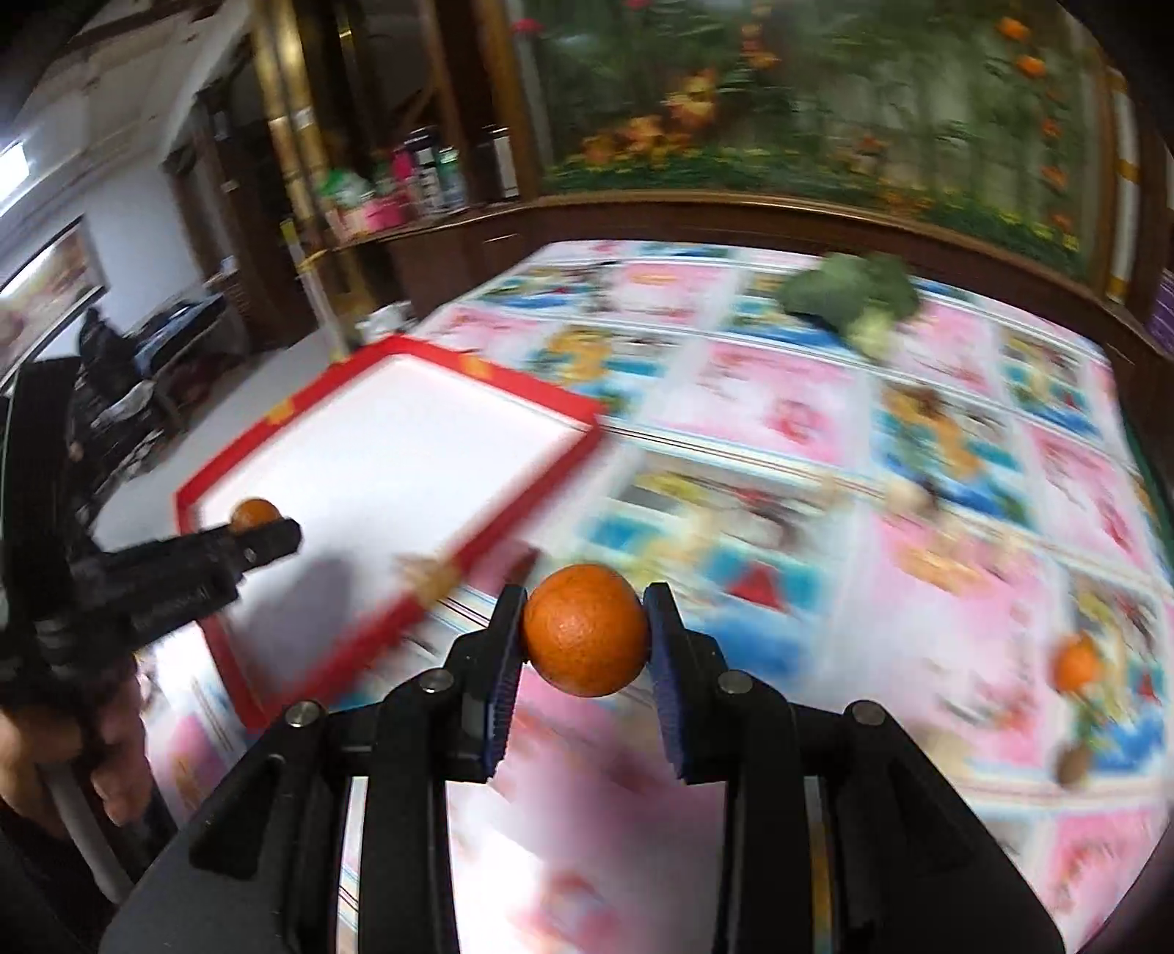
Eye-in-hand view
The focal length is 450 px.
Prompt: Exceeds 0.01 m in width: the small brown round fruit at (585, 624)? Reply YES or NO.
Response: YES

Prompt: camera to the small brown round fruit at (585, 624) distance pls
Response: 9.5 cm

